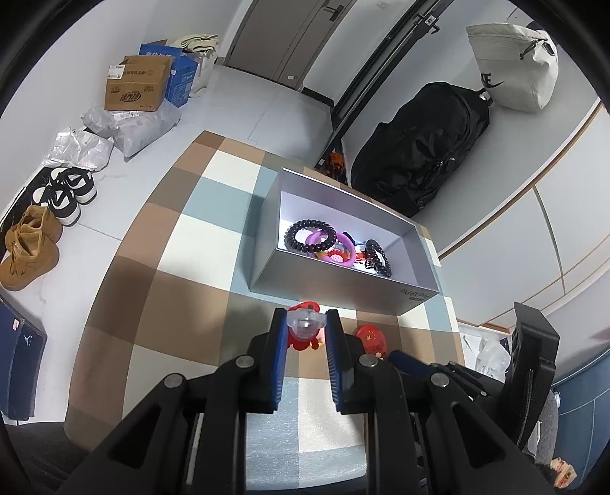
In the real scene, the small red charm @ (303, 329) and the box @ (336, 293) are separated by 8.8 cm, point to point.
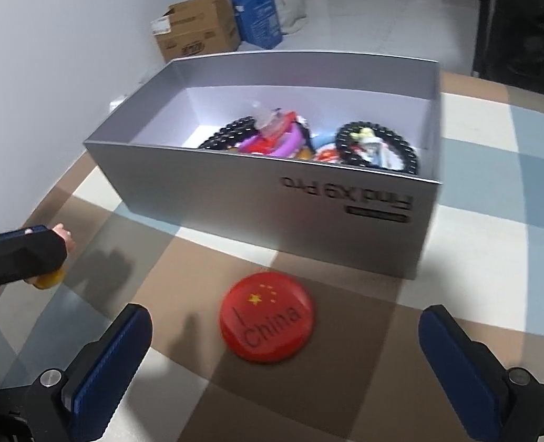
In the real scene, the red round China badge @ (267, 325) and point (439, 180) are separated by 8.8 cm, point to point.
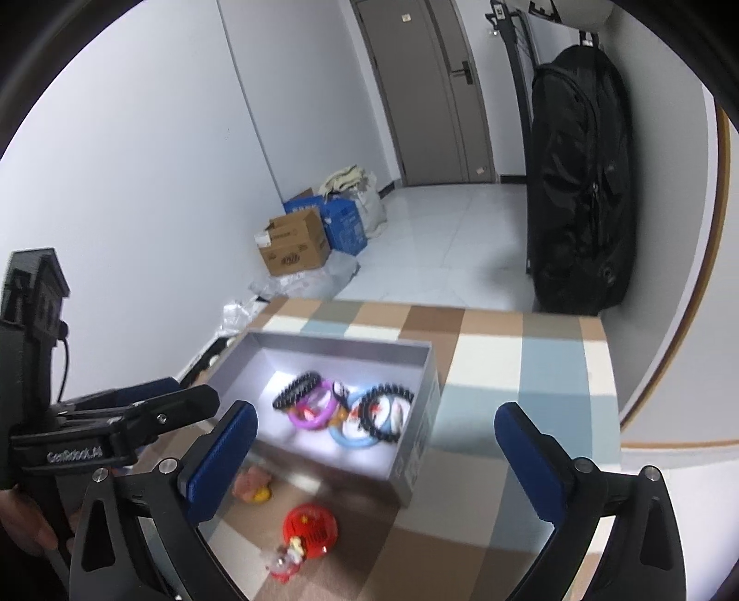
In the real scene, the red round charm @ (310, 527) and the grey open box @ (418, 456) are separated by 9.0 cm, point to point.
